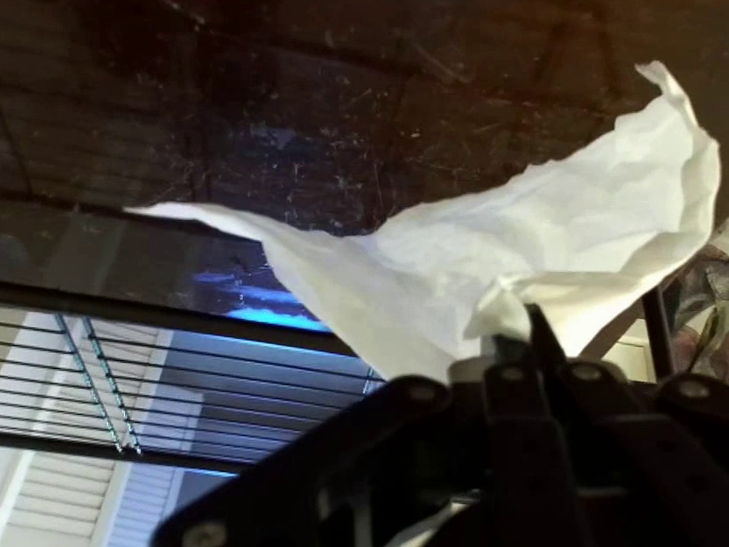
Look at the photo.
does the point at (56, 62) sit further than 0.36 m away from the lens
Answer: Yep.
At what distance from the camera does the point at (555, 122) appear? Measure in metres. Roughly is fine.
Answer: 0.43
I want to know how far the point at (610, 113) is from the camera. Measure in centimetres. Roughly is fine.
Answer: 42
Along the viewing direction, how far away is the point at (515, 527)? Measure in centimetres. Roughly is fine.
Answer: 8
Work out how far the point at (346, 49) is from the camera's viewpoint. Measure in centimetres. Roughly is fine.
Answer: 41
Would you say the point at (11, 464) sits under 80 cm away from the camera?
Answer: Nope.
